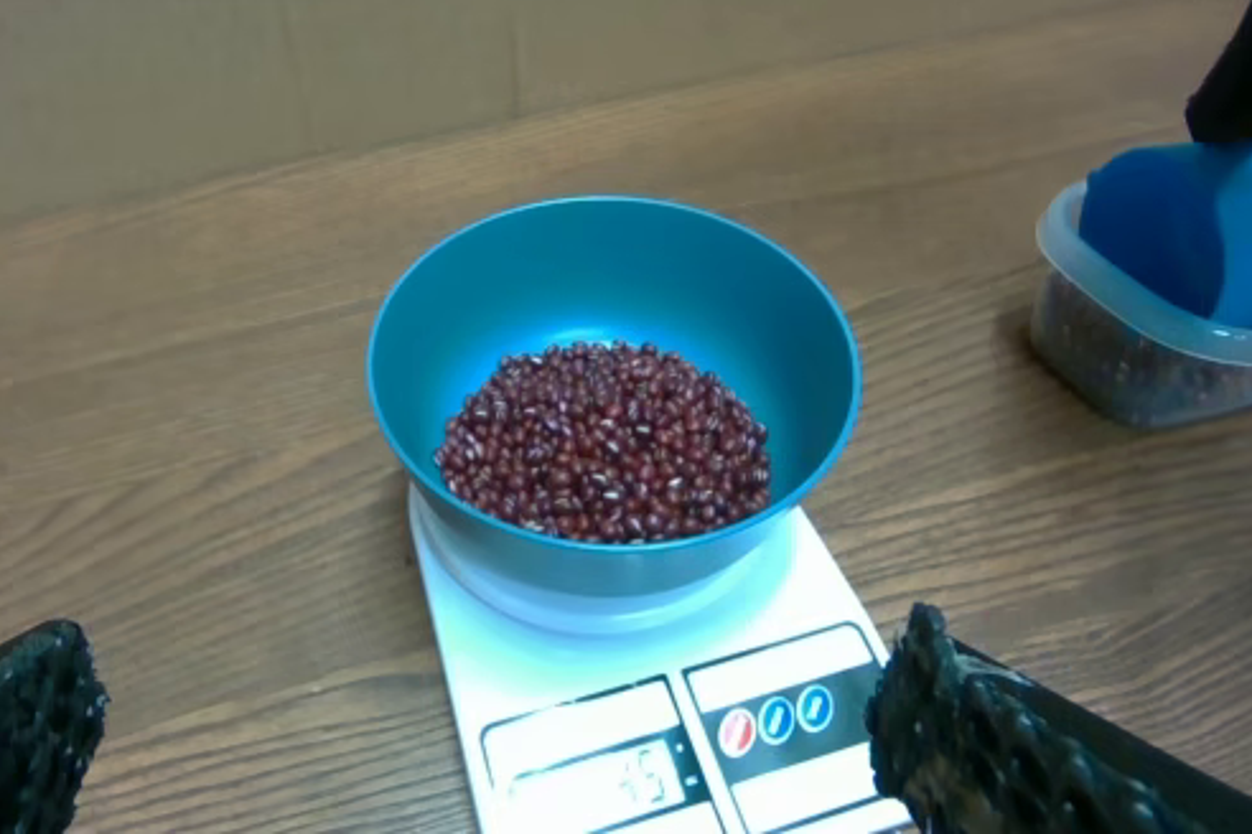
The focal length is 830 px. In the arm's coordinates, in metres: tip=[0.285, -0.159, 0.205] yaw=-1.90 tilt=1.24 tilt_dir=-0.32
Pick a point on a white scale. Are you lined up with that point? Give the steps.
White scale: pixel (657, 708)
Where the gripper would land if lowered vertically: below the image
Error right in the image ~ 0.049 m
Error up in the image ~ 0.077 m
Image right, in the arm's axes = (cos(yaw), sin(yaw)) = (cos(-1.90), sin(-1.90)) = (-0.323, -0.946)
Image up, in the arm's axes = (-sin(yaw), cos(yaw)) = (0.946, -0.323)
Move = error right * image right + error up * image up = 0.049 * (-0.323, -0.946) + 0.077 * (0.946, -0.323) = (0.057, -0.071) m
New position = tip + move = (0.285, -0.159) + (0.057, -0.071) = (0.342, -0.230) m
Length of the move = sqrt(0.057**2 + (-0.071)**2) = 0.091 m
Lined up (within 0.02 m)? 0.091 >= 0.02, so no
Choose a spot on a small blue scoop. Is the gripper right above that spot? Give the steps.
Small blue scoop: pixel (1199, 209)
Where the gripper would land if lowered vertically: below the image
Error right in the image ~ 0.266 m
Error up in the image ~ 0.229 m
Image right, in the arm's axes = (cos(yaw), sin(yaw)) = (cos(-1.90), sin(-1.90)) = (-0.323, -0.946)
Image up, in the arm's axes = (-sin(yaw), cos(yaw)) = (0.946, -0.323)
Move = error right * image right + error up * image up = 0.266 * (-0.323, -0.946) + 0.229 * (0.946, -0.323) = (0.131, -0.326) m
New position = tip + move = (0.285, -0.159) + (0.131, -0.326) = (0.416, -0.485) m
Length of the move = sqrt(0.131**2 + (-0.326)**2) = 0.351 m
Lined up (within 0.02 m)? 0.351 >= 0.02, so no
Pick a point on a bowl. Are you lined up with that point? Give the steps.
Bowl: pixel (599, 265)
Where the gripper would land if lowered vertically: below the image
Error right in the image ~ 0.037 m
Error up in the image ~ 0.245 m
Image right, in the arm's axes = (cos(yaw), sin(yaw)) = (cos(-1.90), sin(-1.90)) = (-0.323, -0.946)
Image up, in the arm's axes = (-sin(yaw), cos(yaw)) = (0.946, -0.323)
Move = error right * image right + error up * image up = 0.037 * (-0.323, -0.946) + 0.245 * (0.946, -0.323) = (0.220, -0.114) m
New position = tip + move = (0.285, -0.159) + (0.220, -0.114) = (0.505, -0.273) m
Length of the move = sqrt(0.220**2 + (-0.114)**2) = 0.248 m
Lined up (within 0.02 m)? 0.248 >= 0.02, so no
